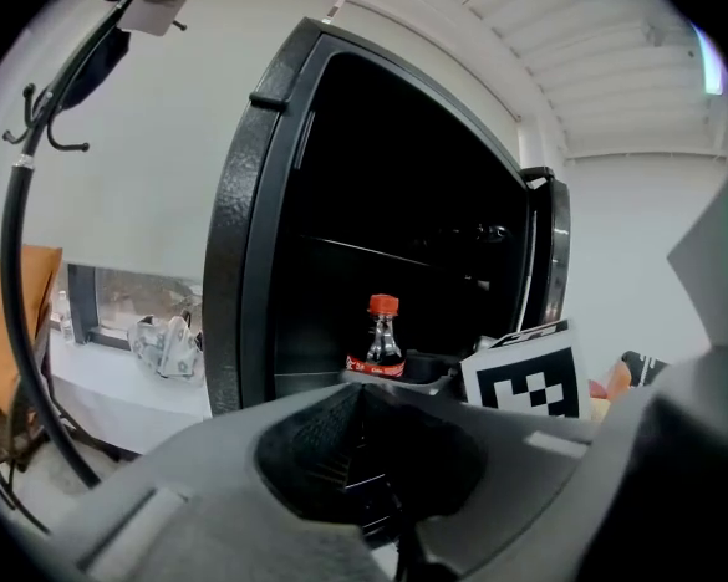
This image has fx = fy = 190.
[request] Give the 3D distance separating point column 499, row 152 and point column 412, row 361.
[reply] 0.282 meters.
[request] What depth would a depth sensor at the camera report for point column 499, row 152?
[reply] 0.174 meters.
[request] depth from camera for point column 478, row 379
[reply] 0.086 meters.
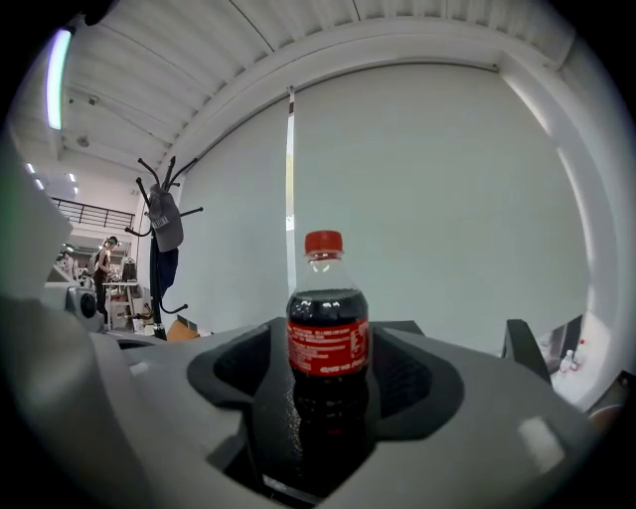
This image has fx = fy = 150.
[request] Give the 3D distance separating point column 335, row 362 and point column 276, row 160.
[reply] 0.975 meters.
[request] What depth would a depth sensor at the camera report for point column 209, row 271?
[reply] 0.956 meters.
[request] depth from camera for point column 374, row 201
[reply] 0.568 meters.
